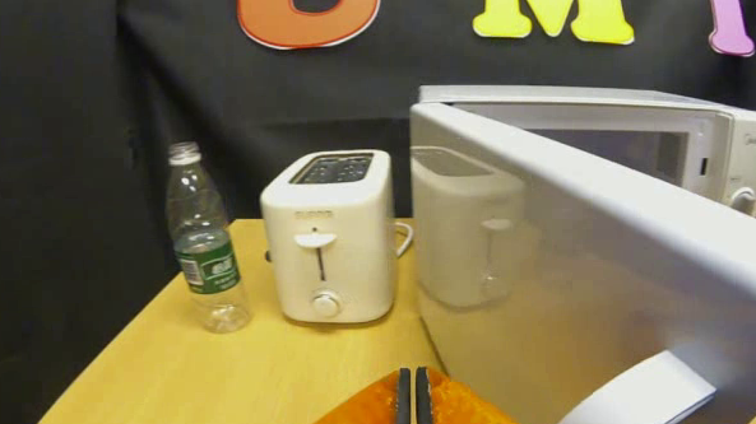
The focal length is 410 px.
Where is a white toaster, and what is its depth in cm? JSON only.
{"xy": [324, 203], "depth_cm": 35.0}
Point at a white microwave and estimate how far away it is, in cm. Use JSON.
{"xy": [692, 141], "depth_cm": 35.6}
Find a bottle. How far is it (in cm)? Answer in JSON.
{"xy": [194, 203], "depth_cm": 33.1}
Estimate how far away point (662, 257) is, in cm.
10.0
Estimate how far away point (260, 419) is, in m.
0.25
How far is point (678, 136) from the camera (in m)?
0.37
